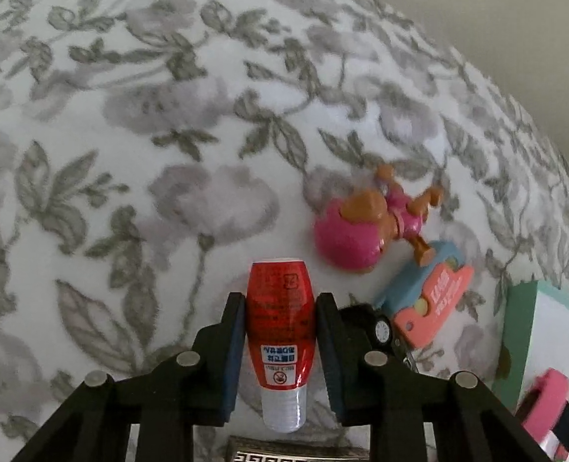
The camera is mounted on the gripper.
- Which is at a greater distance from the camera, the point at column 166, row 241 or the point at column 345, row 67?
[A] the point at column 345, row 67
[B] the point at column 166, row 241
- [A]
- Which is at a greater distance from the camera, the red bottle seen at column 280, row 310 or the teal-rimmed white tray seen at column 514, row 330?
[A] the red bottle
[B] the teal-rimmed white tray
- [B]
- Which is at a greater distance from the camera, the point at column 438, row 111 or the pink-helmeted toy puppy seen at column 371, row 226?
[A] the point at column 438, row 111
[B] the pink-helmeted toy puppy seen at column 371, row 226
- [A]
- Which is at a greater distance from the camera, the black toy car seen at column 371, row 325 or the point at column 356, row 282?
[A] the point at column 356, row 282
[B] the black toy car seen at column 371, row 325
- [A]
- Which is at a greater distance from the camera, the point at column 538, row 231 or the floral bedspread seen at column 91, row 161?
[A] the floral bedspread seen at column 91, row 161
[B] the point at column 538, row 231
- [B]
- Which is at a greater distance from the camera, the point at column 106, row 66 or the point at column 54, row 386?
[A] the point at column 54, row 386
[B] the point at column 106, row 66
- [B]
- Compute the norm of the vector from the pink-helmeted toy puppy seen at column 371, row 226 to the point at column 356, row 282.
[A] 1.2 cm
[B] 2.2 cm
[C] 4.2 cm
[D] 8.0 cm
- [C]
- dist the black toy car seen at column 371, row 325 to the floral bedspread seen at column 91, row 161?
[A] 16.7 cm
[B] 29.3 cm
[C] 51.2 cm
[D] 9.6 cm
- [A]
